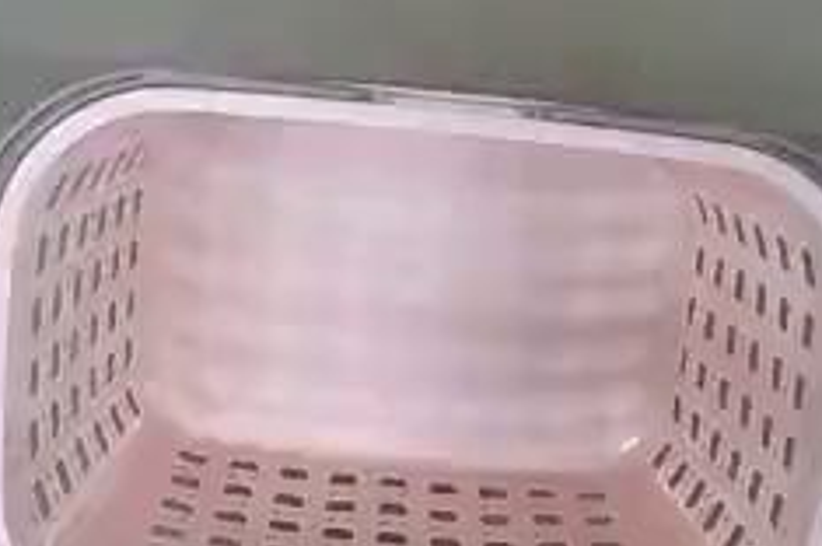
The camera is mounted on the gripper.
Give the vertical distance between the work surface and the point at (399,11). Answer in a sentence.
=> It's 0.0 inches up.
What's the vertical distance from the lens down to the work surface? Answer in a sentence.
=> It's 23.4 inches up.
